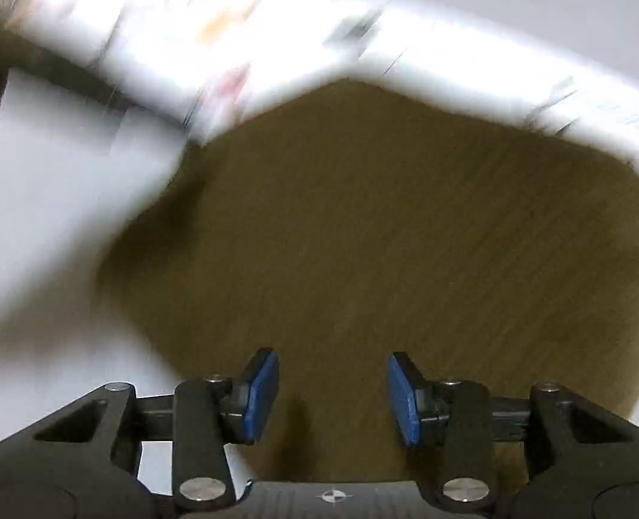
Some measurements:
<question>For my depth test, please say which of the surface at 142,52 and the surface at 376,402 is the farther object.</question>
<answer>the surface at 142,52</answer>
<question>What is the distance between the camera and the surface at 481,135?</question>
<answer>~0.26 m</answer>
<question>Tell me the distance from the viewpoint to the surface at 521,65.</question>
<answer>~0.40 m</answer>
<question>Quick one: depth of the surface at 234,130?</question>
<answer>~0.28 m</answer>
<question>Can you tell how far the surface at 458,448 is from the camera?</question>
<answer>~0.07 m</answer>
